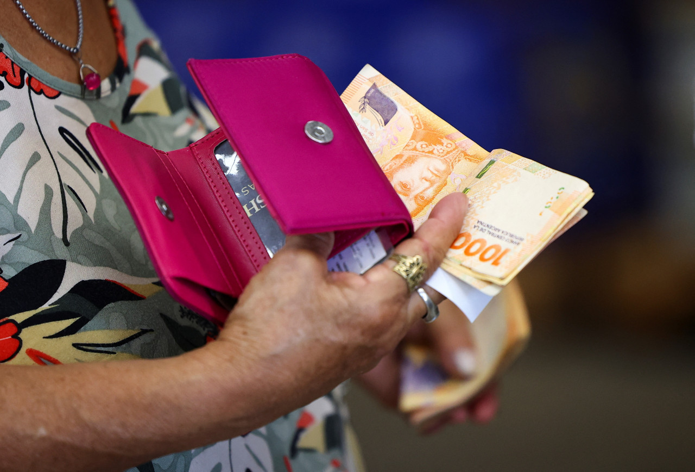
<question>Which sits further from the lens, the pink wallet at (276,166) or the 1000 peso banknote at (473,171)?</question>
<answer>1000 peso banknote</answer>
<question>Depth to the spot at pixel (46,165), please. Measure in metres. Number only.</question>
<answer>0.322</answer>
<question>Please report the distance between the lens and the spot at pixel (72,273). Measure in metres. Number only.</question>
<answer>0.311</answer>
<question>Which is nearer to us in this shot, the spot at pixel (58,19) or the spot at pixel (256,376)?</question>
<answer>spot at pixel (256,376)</answer>
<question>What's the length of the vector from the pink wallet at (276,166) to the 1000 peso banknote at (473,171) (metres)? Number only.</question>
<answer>0.127</answer>
